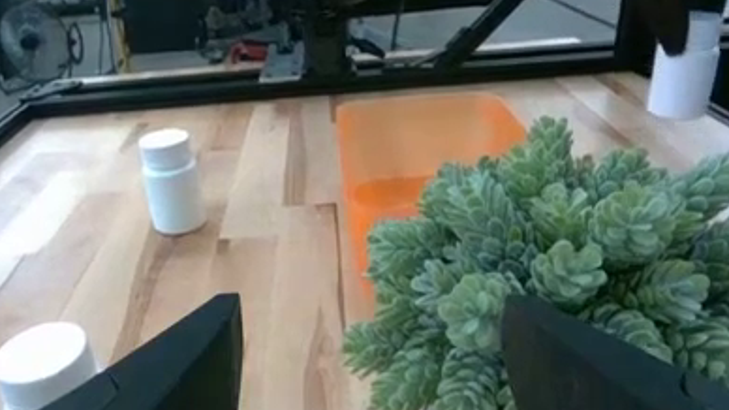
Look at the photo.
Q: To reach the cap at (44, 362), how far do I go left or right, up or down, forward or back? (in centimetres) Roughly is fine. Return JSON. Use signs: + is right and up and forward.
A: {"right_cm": -12, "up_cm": -8, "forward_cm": 11}
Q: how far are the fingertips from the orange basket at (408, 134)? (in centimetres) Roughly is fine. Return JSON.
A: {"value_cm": 40}
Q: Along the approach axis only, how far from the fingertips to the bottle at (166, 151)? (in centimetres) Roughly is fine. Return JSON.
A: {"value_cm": 33}
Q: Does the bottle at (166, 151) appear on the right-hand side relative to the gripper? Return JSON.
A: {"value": false}
